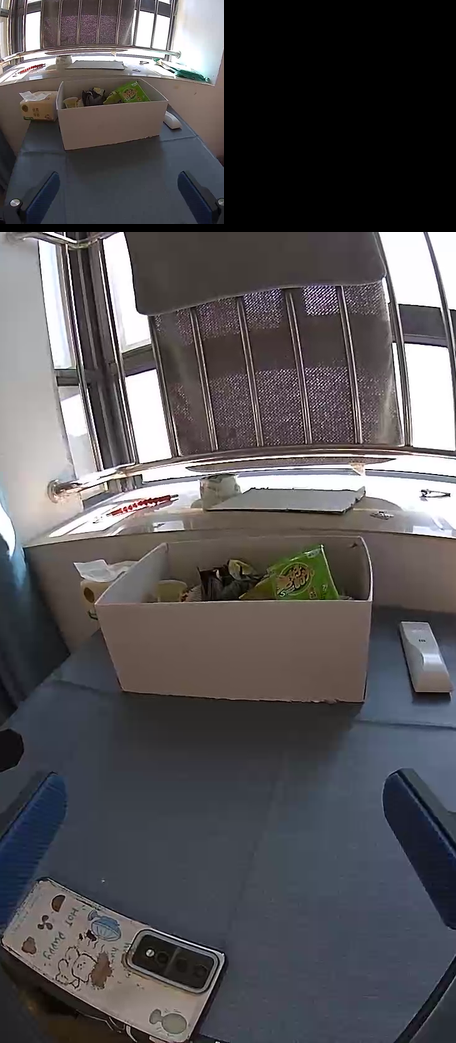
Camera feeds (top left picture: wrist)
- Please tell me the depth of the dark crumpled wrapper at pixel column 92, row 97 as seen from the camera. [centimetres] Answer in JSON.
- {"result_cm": 45.2}
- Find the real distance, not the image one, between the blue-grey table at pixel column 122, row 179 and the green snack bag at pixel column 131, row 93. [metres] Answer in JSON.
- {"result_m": 0.250}
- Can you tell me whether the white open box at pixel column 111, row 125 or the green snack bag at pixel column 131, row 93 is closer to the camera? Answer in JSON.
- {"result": "white open box"}
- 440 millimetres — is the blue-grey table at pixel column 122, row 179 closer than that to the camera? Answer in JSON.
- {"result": true}
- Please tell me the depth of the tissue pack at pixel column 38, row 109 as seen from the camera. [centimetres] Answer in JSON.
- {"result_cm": 43.3}
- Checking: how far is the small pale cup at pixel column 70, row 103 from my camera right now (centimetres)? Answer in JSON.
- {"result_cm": 42.1}
